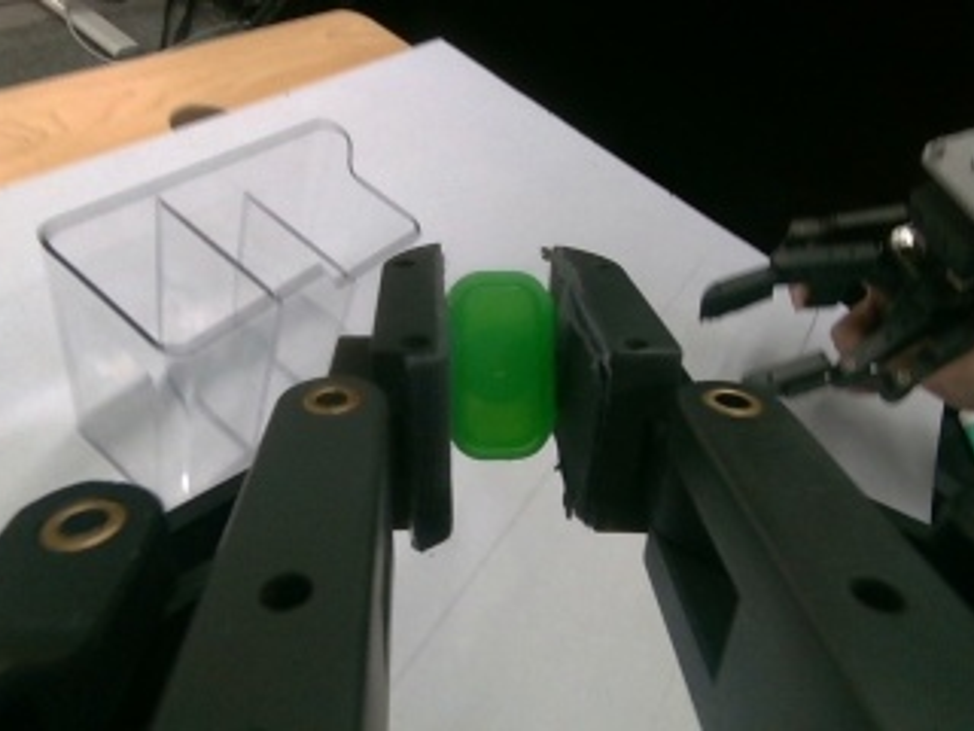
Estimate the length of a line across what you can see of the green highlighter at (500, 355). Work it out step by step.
Physical size: about 2.9 cm
Edge pixels: (500, 272), (500, 458)
Size in pixels = 458 - 272 = 186 px
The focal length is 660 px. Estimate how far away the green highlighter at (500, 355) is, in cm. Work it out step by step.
Depth = focal length * physical size / size in pixels = 660 * 2.9 / 186 = 10.3 cm
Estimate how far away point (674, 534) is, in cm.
8.2
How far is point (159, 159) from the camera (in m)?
0.379
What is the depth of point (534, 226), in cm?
46.0
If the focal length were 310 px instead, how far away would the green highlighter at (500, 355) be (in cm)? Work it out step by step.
Depth = focal length * physical size / size in pixels = 310 * 2.9 / 186 = 4.8 cm
